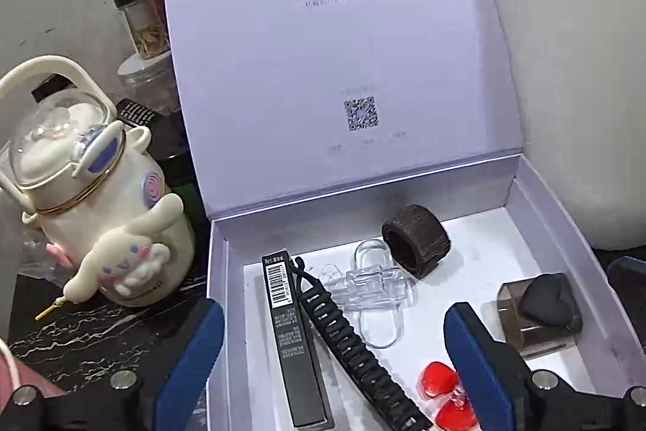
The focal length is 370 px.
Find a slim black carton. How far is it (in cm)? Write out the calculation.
Position in the image: (298, 348)
Opposite edges: (276, 347), (312, 338)
Size in pixels = √((312 - 276)² + (347 - 338)²) = 37 px
Physical size ≈ 2.1 cm
Depth = focal length · physical size / size in pixels = 370 · 2.1 / 37 = 21.0 cm
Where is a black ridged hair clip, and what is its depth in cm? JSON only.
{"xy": [361, 353], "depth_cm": 19.2}
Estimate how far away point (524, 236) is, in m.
0.249
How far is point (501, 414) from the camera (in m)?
0.069
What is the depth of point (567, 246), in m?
0.197
